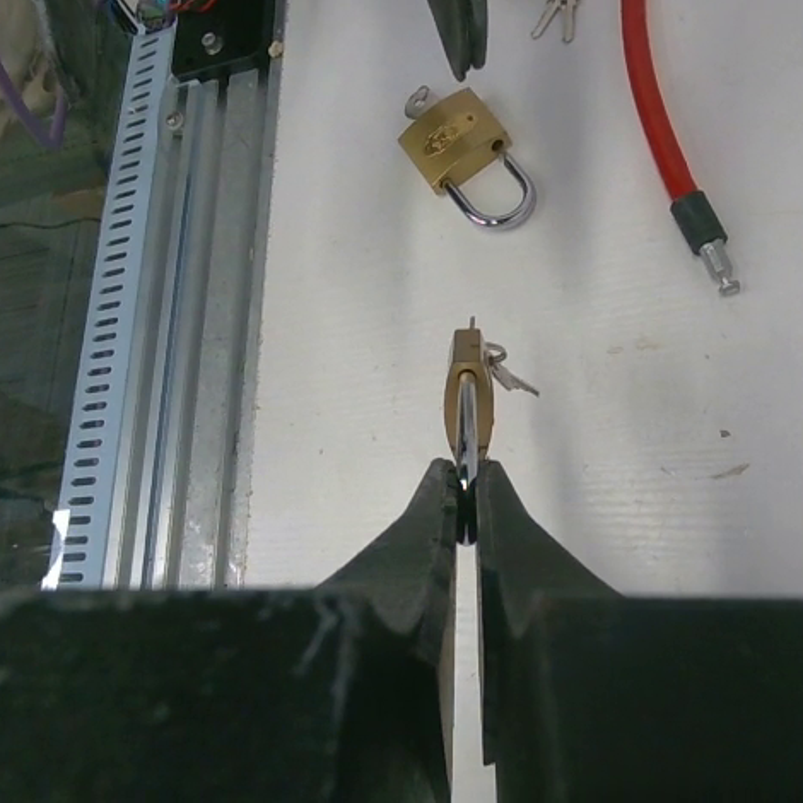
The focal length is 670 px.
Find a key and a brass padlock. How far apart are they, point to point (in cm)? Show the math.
Key: pixel (547, 16), depth ≈ 36.3 cm
Brass padlock: pixel (451, 140), depth ≈ 34.1 cm
Difference in the image plane ≈ 9.4 cm
Depth difference = 36.3 − 34.1 = 2.2 cm
Distance = √(difference in the image plane² + depth difference²) = √(9.4² + 2.2²) = 9.7 cm
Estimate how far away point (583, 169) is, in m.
0.334
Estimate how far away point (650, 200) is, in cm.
31.9
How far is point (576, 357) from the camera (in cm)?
31.0
